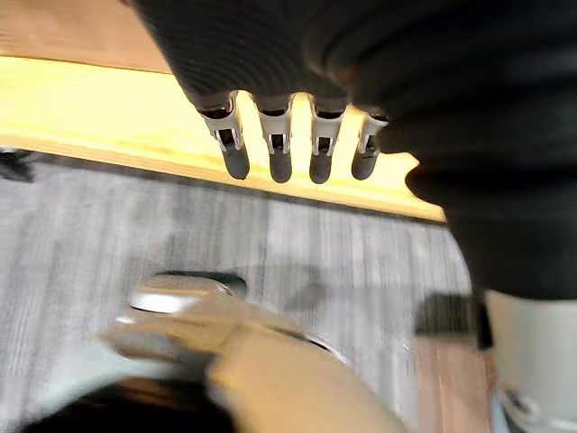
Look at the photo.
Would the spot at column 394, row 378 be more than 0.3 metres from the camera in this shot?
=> yes
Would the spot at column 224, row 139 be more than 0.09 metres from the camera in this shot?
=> yes
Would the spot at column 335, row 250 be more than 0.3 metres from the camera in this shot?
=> yes
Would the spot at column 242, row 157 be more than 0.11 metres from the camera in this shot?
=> yes
